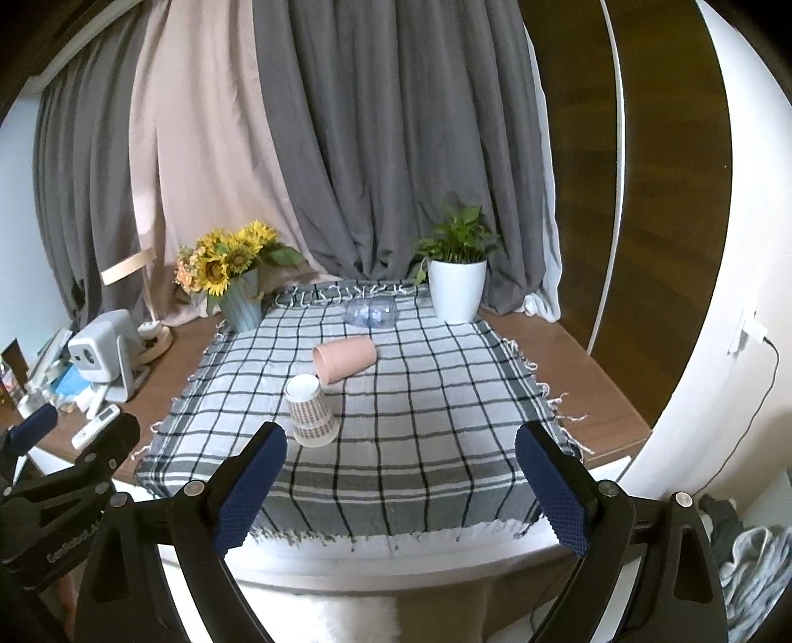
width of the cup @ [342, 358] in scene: 66 mm
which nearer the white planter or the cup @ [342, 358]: the cup
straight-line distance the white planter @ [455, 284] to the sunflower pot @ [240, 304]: 528 mm
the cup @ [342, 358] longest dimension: 123 mm
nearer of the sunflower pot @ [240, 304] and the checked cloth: the checked cloth
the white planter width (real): 123 mm
